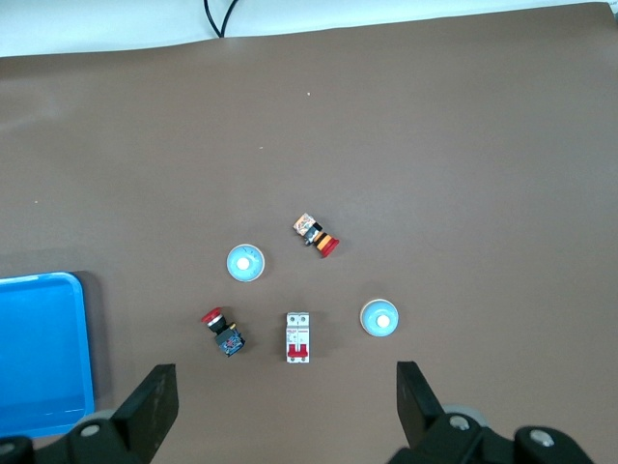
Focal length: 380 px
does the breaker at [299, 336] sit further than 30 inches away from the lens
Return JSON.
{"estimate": false}
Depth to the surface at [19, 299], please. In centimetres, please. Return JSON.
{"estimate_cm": 63.7}
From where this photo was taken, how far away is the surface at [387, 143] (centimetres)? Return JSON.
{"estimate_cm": 65.8}
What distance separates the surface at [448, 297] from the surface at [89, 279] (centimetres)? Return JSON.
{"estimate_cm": 62.5}
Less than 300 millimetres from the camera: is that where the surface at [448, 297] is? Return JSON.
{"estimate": false}
